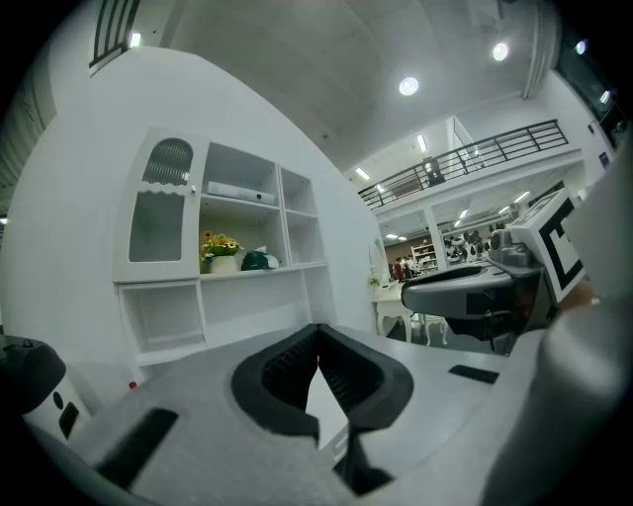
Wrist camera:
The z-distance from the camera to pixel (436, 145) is 3.22 m.
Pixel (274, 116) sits 1.26 m from the camera.
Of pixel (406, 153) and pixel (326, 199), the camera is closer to pixel (326, 199).
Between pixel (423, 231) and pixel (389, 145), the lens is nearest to pixel (389, 145).
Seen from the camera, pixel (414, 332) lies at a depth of 2.11 m.
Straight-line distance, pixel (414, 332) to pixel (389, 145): 4.89 m.
